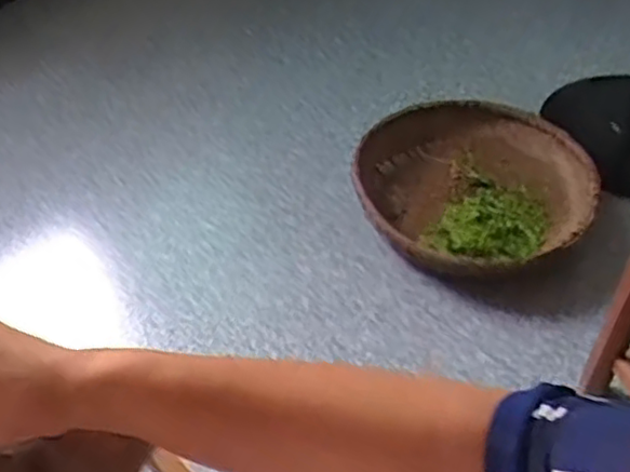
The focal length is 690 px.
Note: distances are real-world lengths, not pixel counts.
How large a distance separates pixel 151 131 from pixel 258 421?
1270 mm

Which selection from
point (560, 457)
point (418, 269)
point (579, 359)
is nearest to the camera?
point (560, 457)

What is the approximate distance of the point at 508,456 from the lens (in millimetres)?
326

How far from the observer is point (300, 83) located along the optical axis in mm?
1589

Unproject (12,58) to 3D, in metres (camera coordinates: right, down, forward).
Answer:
(-0.806, -0.472, 1.752)

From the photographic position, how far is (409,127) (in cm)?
133.5

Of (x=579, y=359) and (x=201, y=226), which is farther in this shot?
(x=201, y=226)

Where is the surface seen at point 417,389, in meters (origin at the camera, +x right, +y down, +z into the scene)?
(0.050, 0.076, 0.354)

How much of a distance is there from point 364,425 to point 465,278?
0.85 meters

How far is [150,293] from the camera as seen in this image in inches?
47.88

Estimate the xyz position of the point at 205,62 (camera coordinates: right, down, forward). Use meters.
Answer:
(-0.269, -0.429, 1.658)

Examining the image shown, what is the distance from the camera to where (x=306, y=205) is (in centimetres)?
132.8

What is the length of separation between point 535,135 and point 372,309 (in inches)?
18.62

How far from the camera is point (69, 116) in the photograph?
157.1 centimetres

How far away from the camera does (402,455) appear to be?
1.091 feet

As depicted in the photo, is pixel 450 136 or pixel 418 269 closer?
pixel 418 269

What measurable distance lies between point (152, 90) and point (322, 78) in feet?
1.34

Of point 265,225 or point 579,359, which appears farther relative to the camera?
point 265,225

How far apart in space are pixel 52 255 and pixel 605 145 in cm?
111.7

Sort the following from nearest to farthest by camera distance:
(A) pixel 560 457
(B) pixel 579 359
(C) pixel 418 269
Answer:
(A) pixel 560 457, (B) pixel 579 359, (C) pixel 418 269

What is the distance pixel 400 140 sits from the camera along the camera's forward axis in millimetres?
1333

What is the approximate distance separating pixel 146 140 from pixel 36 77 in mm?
448

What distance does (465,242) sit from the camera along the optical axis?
118.0 cm
